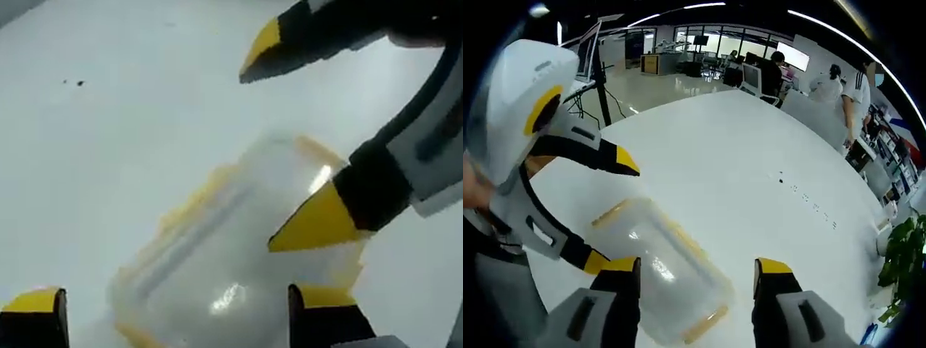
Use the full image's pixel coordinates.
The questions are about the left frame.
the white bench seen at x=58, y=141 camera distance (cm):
27
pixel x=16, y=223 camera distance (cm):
21
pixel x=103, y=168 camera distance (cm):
26
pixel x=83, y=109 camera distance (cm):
30
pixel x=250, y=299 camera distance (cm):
20
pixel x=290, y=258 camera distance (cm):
22
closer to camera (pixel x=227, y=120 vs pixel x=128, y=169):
pixel x=128, y=169
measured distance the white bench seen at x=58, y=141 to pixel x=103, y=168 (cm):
8
